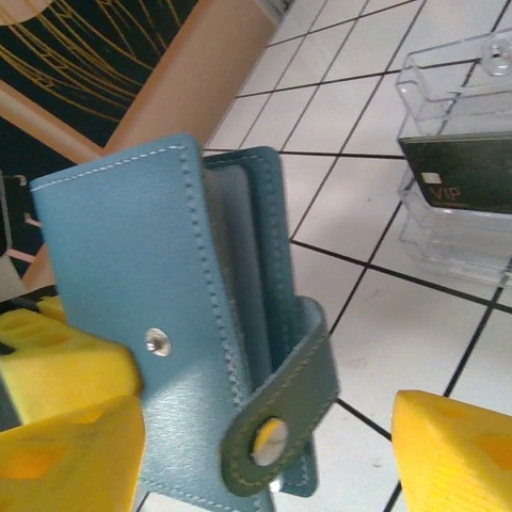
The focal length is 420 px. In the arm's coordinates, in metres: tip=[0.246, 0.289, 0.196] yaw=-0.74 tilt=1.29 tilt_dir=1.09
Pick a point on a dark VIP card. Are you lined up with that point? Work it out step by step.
Dark VIP card: pixel (498, 173)
Spot straight below the gripper: (265, 416)
Error right in the picture ≈ 0.065 m
Error up in the picture ≈ 0.148 m
Picture right, in the arm's axes = (cos(yaw), sin(yaw)) = (cos(-0.74), sin(-0.74)) = (0.738, -0.674)
Picture up, in the arm's axes = (-sin(yaw), cos(yaw)) = (0.674, 0.738)
Move = error right × picture right + error up × picture up = 0.065 × (0.738, -0.674) + 0.148 × (0.674, 0.738) = (0.148, 0.065) m
New position = tip + move = (0.246, 0.289) + (0.148, 0.065) = (0.394, 0.354) m
Length of the move = √(0.148² + 0.065²) = 0.162 m
Lined up (within 0.02 m)? 0.162 ≥ 0.02, so no
